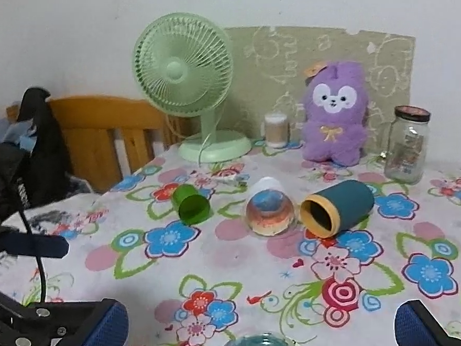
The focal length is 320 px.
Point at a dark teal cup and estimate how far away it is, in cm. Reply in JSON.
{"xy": [337, 209], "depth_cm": 43.0}
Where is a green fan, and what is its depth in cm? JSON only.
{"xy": [190, 84], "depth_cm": 57.8}
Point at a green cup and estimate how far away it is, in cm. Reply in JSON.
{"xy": [191, 204], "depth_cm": 49.4}
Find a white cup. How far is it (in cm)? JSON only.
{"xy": [270, 212], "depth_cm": 51.7}
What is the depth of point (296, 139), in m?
0.793
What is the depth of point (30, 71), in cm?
98.0
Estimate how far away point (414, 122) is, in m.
0.531
